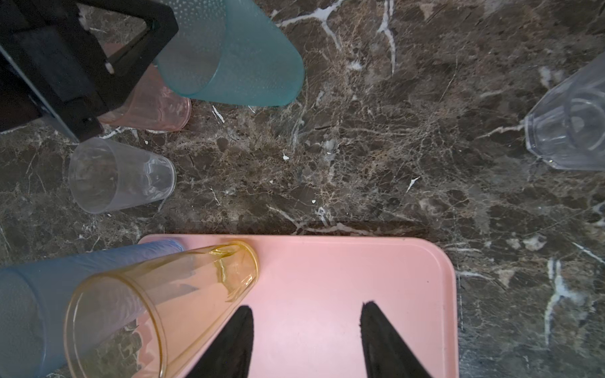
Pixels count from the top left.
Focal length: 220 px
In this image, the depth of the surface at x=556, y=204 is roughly 18.6 centimetres.
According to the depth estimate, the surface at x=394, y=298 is 22.2 centimetres from the camera.
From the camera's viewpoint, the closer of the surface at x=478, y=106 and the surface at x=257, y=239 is the surface at x=478, y=106.
